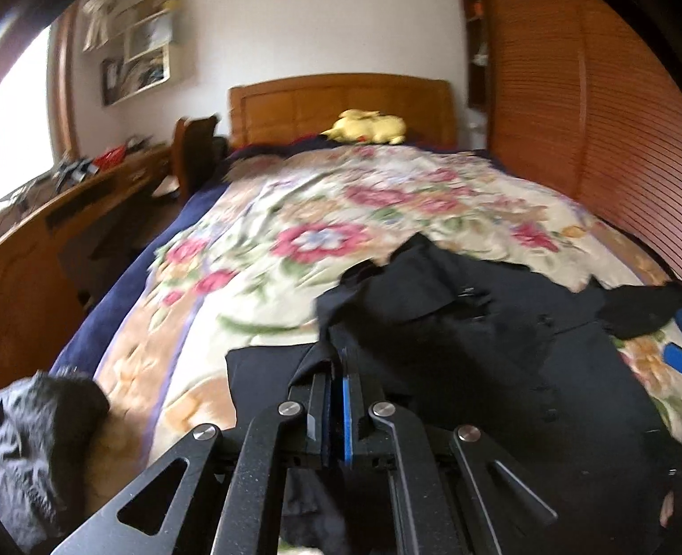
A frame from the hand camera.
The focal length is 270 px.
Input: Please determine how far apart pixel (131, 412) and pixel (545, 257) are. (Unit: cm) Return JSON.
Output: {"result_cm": 78.2}
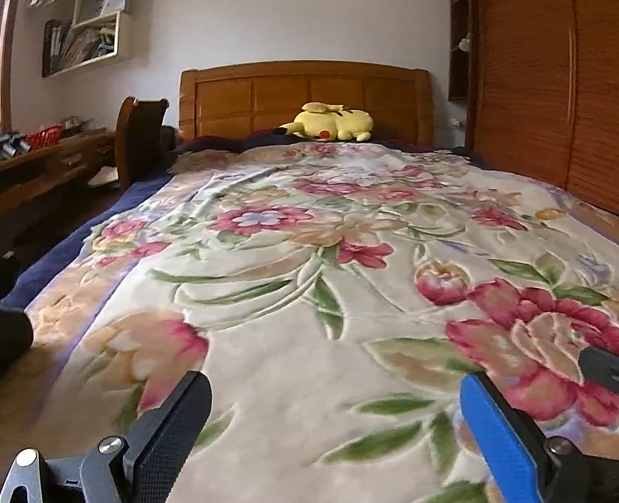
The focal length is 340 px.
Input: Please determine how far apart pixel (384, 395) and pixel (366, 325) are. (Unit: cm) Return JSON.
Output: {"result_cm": 10.1}
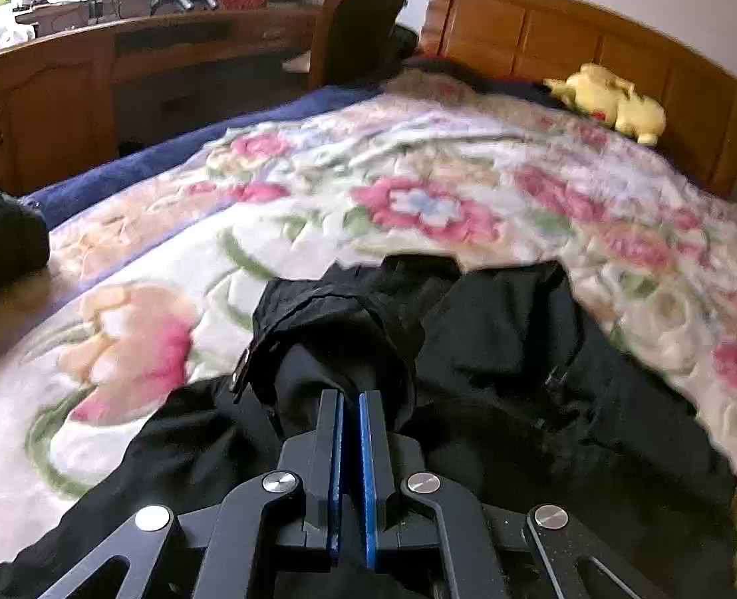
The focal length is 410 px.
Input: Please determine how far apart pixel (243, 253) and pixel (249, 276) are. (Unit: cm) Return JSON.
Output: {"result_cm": 4.6}
